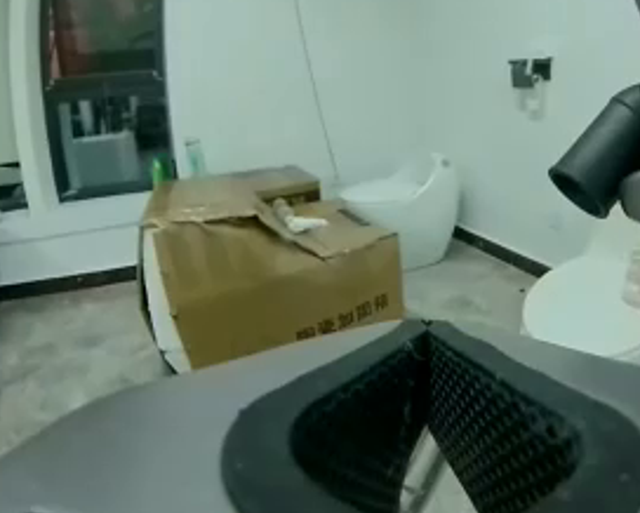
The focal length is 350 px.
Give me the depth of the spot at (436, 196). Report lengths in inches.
Its depth is about 68.1 inches.
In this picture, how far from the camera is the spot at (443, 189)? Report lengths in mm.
It's about 1734 millimeters away.
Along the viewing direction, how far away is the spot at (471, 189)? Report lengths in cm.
189.5 centimeters, roughly.
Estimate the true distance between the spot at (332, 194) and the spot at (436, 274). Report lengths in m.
The distance is about 0.833 meters.
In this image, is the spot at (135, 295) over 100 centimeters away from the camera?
yes
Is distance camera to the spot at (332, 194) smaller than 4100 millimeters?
yes
